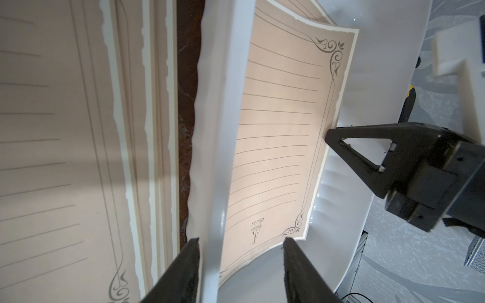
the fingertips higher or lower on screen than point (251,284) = higher
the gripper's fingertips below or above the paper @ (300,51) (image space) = below
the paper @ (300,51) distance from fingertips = 170 mm
